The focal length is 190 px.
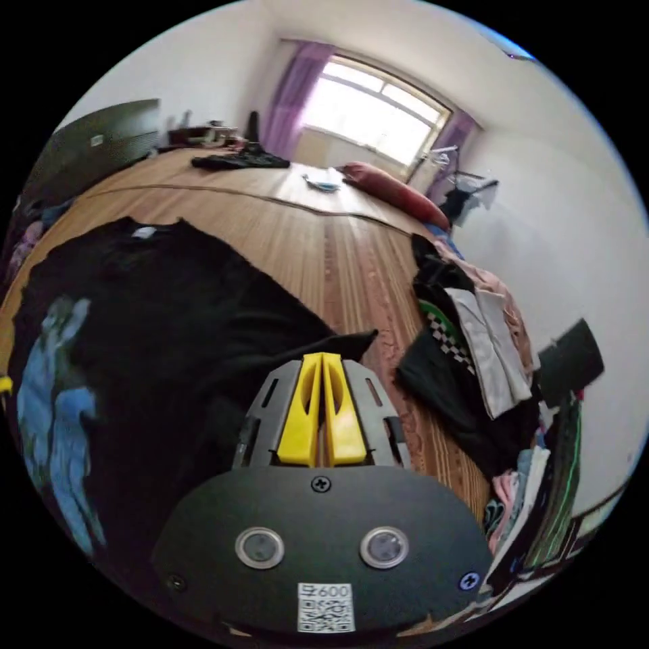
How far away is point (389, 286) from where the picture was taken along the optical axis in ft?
1.280

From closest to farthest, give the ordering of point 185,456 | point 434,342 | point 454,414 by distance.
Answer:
point 185,456, point 454,414, point 434,342

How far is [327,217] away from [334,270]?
0.277 meters

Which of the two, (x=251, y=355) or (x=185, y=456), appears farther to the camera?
(x=251, y=355)

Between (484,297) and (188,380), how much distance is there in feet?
2.020

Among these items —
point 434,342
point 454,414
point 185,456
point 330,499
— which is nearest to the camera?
point 330,499

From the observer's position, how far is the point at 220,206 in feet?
1.357

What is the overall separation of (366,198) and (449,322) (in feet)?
2.449

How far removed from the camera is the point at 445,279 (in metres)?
0.401

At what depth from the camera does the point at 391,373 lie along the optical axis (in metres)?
0.270

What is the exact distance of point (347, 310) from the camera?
0.324 metres

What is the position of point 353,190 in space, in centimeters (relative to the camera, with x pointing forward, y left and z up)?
(79.1, -15.5, 69.5)

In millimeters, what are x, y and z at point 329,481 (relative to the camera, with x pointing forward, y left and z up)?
(44, -2, -42)

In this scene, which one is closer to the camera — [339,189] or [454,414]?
[454,414]

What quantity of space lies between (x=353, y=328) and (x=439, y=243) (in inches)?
24.59

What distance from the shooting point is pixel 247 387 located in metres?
0.206

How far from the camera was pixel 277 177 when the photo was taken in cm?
70.0

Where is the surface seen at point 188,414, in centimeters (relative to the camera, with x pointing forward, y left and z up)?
(17.1, 14.9, -9.2)

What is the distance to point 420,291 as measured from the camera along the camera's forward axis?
0.387 metres

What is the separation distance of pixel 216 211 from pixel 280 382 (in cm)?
51.5

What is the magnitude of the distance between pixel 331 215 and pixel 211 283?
1.493 feet

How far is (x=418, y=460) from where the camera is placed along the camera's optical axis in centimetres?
20.2

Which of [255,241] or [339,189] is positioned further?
[339,189]
